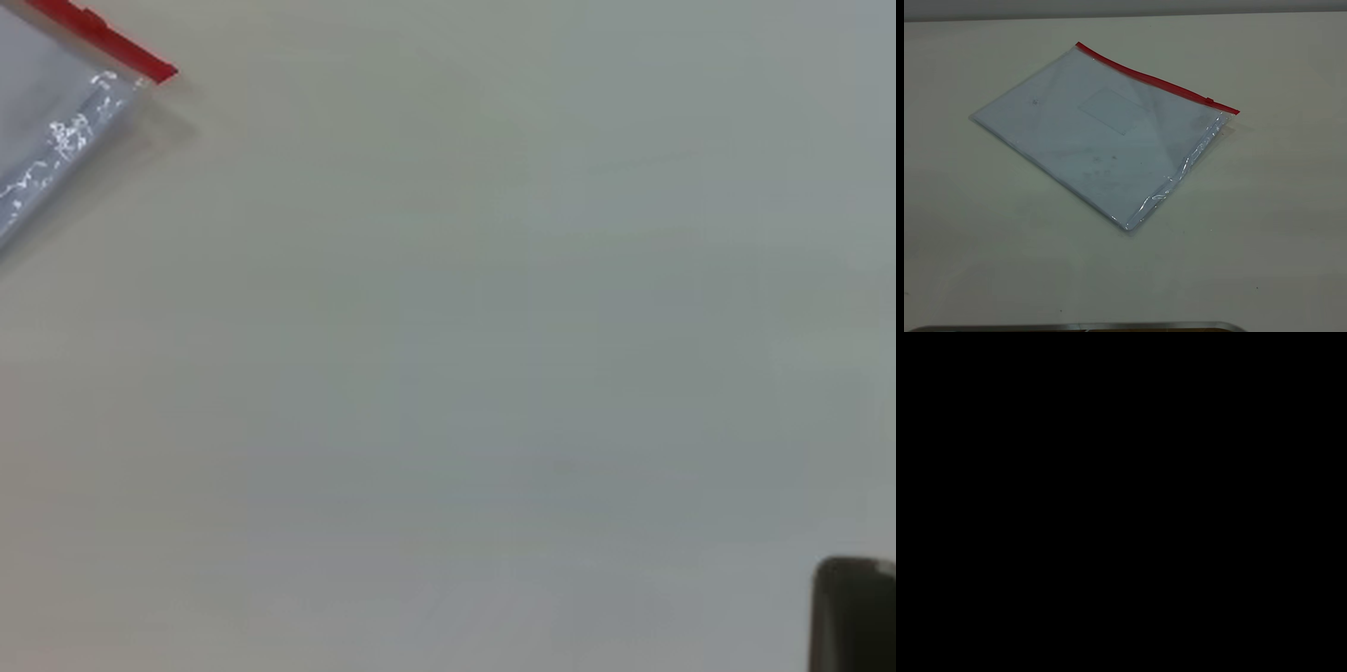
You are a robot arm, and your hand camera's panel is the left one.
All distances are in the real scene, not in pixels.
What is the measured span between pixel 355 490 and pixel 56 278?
14.0cm

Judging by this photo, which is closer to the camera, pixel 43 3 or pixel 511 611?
pixel 511 611

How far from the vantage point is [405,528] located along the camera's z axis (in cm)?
49.3

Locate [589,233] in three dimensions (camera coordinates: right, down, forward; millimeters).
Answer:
(54, -39, 546)

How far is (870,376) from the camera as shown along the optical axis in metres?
0.515

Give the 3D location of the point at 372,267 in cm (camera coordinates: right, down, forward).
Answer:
(-2.8, -2.6, 54.0)

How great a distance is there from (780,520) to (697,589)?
0.126ft

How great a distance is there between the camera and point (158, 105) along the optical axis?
1.891ft

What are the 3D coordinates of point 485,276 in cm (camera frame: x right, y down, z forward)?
(1.4, -2.2, 53.7)

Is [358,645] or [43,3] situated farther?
[43,3]

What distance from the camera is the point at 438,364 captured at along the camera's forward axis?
52.1 cm

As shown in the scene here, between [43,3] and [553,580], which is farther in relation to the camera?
[43,3]

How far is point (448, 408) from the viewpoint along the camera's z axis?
512mm

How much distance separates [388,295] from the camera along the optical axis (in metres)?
0.535

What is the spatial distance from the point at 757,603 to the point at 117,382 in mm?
233

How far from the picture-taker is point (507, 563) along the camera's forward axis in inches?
19.11

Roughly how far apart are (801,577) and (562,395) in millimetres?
103

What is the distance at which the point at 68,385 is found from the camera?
519 millimetres

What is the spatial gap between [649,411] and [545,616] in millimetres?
83

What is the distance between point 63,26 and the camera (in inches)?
23.29

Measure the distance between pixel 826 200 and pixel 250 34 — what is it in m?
0.242
